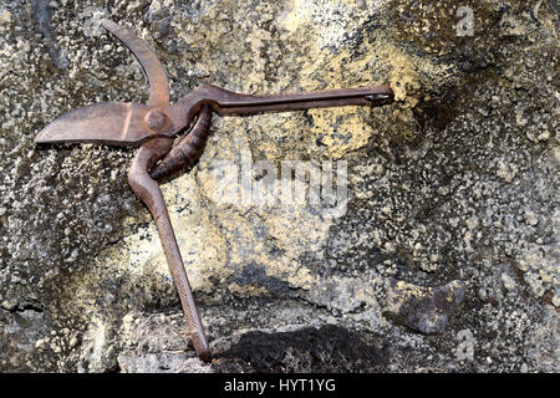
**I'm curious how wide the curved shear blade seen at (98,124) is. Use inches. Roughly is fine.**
approx. 1 inch

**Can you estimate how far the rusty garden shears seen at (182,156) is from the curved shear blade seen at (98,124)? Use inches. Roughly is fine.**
approx. 2 inches

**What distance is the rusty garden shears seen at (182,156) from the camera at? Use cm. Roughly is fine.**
approx. 63 centimeters

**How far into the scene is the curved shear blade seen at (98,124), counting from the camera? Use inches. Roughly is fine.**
approx. 25 inches

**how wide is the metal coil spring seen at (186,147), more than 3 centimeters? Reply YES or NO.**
NO

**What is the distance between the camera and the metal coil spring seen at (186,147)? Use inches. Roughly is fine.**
approx. 25 inches

